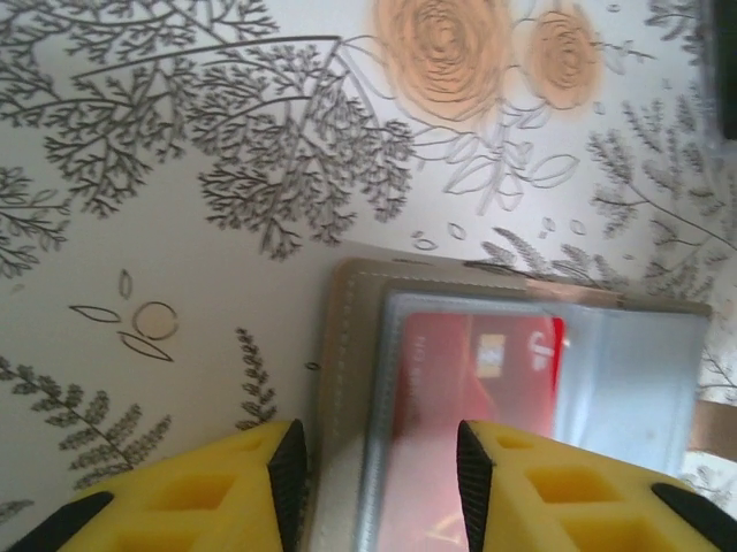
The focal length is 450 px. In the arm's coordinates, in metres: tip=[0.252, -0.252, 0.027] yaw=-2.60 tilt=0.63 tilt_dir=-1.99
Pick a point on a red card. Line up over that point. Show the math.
Red card: at (472, 374)
Spot straight below the gripper: (370, 432)
Offset right in the picture ≈ 0.028 m
Offset up in the picture ≈ 0.009 m
Picture right, in the arm's axes = (cos(yaw), sin(yaw)) = (cos(-2.60), sin(-2.60)) = (-0.857, -0.516)
Picture up, in the arm's axes = (-sin(yaw), cos(yaw)) = (0.516, -0.857)
Move = offset right × picture right + offset up × picture up = 0.028 × (-0.857, -0.516) + 0.009 × (0.516, -0.857) = (-0.019, -0.022) m
New position = tip + move = (0.252, -0.252) + (-0.019, -0.022) = (0.233, -0.274) m
Distance to move = √((-0.019)² + (-0.022)²) = 0.029 m
Lined up before moving (within 0.02 m)? 0.029 ≥ 0.02, so no
